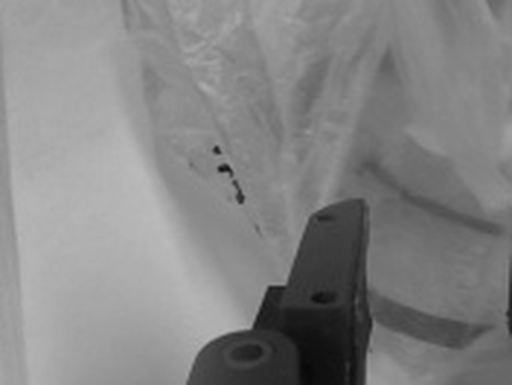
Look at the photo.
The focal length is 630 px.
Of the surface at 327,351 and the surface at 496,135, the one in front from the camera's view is the surface at 327,351.
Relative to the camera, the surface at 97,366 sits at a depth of 17 centimeters.
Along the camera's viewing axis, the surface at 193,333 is 17 centimeters out.
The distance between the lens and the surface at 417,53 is 16 centimeters.
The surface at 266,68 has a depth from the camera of 15 centimeters.
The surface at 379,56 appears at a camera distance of 16 centimeters.
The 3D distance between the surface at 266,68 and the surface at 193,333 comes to 7 centimeters.
